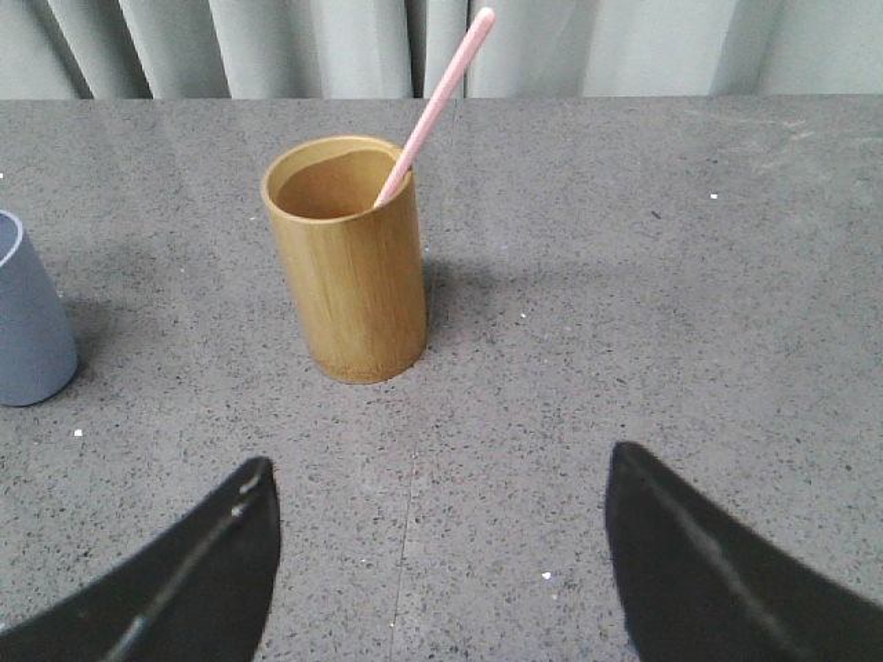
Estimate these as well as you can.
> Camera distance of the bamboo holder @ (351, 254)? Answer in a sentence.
The bamboo holder lies at roughly 0.346 meters from the camera.
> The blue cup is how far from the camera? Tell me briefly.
The blue cup sits 0.402 meters from the camera.
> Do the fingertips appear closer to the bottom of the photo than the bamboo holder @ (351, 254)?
Yes.
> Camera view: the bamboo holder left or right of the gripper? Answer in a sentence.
Horizontally, the bamboo holder is offset from the gripper to the left.
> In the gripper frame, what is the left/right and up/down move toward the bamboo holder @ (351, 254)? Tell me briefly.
Move 0.049 meters to the left and 0.022 meters down.
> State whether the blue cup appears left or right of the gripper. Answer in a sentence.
To bring the tool in line with the blue cup, nudge it left.
